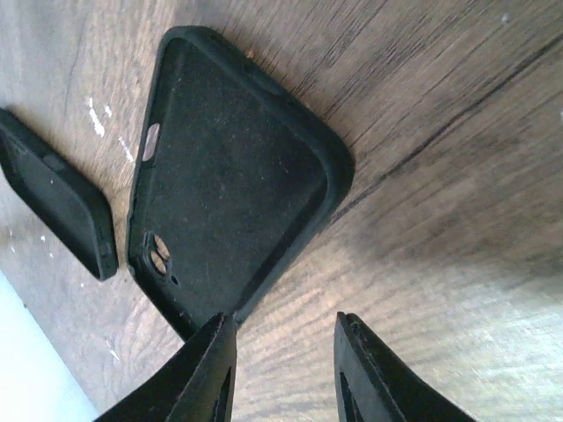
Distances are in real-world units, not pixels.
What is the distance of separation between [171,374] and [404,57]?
0.081 metres

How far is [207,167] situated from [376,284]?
0.239 feet

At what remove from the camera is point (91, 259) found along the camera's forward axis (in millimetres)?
247

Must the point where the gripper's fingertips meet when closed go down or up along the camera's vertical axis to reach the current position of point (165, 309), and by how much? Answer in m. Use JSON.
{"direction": "down", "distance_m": 0.023}

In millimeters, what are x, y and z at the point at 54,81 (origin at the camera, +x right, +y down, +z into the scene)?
(-125, -72, 188)

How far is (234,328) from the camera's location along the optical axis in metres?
0.099

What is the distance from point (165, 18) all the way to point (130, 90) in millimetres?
41

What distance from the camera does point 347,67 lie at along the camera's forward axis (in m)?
0.086

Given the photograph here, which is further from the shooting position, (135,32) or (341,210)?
(135,32)

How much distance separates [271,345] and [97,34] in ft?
0.518

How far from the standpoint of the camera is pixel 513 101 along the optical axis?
68 millimetres

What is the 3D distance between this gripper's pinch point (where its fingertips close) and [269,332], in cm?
6.5

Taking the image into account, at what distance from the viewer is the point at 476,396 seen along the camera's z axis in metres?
0.102

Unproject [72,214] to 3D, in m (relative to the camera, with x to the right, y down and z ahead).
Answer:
(-0.150, 0.003, 0.247)

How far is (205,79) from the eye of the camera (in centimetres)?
11.1

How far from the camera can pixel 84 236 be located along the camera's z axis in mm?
249

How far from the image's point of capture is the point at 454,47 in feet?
0.231

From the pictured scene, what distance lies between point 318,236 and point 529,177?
0.199 feet

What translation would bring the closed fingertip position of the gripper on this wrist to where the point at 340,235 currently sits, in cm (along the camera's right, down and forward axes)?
(1.8, -2.7, 1.4)

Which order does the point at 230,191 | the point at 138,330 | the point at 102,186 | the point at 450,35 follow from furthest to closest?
the point at 138,330
the point at 102,186
the point at 230,191
the point at 450,35

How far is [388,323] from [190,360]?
0.070m

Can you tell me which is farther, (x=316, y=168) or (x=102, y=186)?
(x=102, y=186)

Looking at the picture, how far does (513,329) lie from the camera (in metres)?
0.087

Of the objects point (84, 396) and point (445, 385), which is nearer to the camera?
point (445, 385)

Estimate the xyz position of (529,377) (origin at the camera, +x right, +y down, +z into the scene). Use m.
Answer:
(0.066, 0.044, 0.090)

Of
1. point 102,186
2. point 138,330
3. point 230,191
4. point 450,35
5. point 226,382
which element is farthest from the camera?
point 138,330

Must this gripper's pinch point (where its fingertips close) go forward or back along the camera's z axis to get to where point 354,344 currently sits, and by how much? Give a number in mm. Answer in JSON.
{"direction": "back", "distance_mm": 19}
